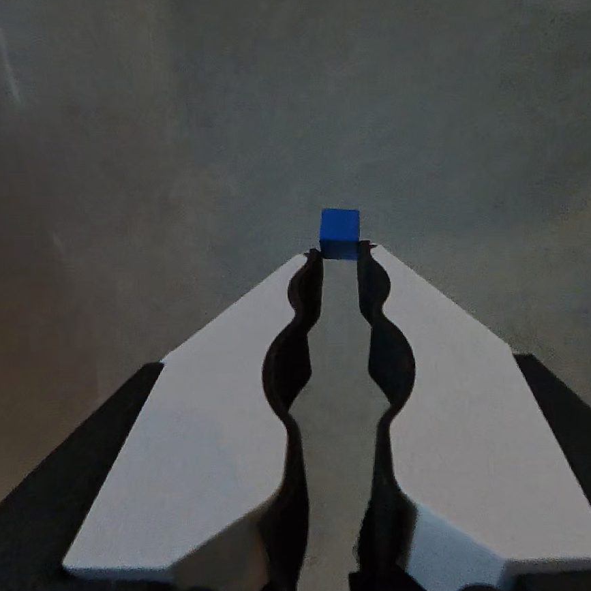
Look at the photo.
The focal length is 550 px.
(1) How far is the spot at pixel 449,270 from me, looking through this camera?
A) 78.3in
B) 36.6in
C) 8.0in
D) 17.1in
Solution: C
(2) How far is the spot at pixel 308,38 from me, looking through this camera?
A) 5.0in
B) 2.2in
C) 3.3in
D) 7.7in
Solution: D
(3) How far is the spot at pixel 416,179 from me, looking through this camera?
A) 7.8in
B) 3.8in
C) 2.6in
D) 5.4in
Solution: A
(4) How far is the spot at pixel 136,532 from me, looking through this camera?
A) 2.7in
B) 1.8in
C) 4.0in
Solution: A
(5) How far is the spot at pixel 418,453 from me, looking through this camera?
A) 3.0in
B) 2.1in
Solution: A
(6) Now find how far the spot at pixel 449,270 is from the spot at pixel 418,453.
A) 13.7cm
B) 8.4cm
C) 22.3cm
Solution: A
